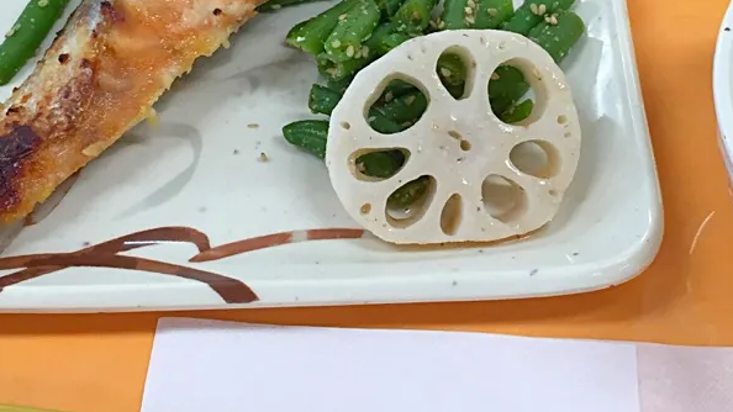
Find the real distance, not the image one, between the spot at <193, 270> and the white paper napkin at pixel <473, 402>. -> 0.074 m.
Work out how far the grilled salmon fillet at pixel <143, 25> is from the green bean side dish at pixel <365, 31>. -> 0.058 m.
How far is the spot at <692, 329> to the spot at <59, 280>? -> 0.155 m.
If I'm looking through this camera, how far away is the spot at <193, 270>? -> 0.410 m.
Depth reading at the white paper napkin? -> 0.400 m.
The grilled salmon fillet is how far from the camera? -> 0.444 m.
